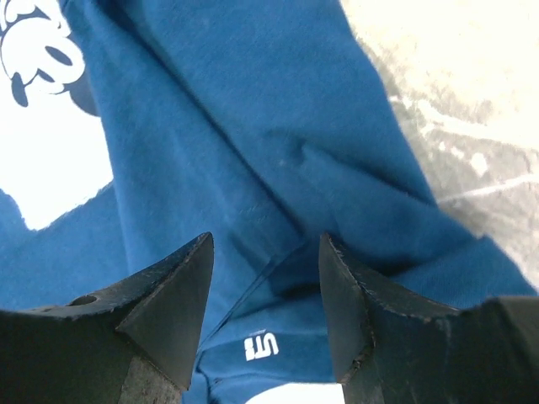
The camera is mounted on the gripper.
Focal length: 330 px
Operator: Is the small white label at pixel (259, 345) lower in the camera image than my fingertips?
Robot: Yes.
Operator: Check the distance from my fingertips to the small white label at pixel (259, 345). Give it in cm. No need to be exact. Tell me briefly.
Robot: I estimate 7 centimetres.
